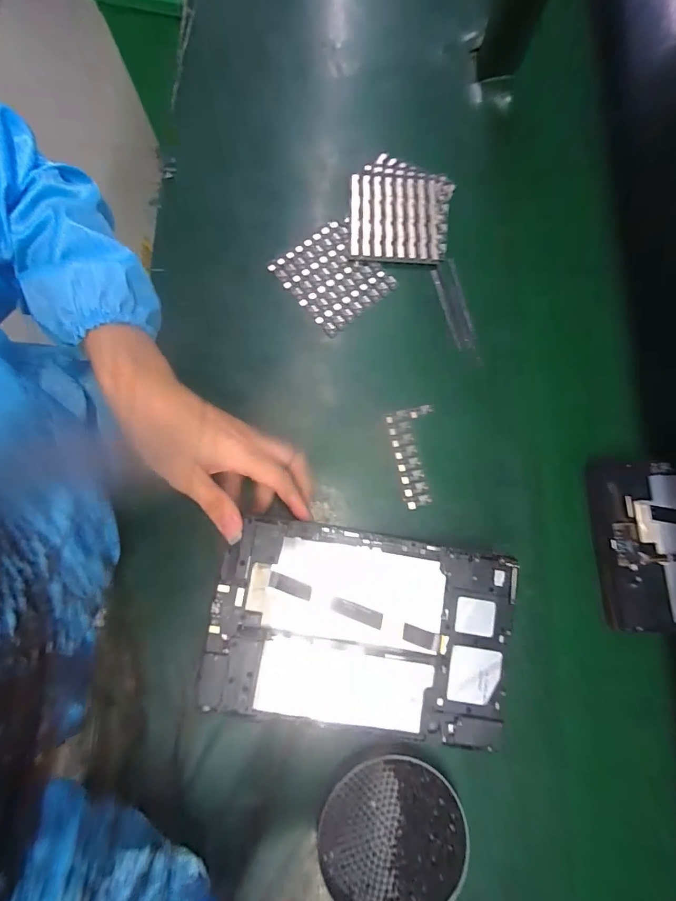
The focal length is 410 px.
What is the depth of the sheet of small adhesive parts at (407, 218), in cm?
44.5
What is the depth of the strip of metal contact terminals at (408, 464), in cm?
39.0
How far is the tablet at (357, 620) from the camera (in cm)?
32.9
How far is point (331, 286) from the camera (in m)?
0.423
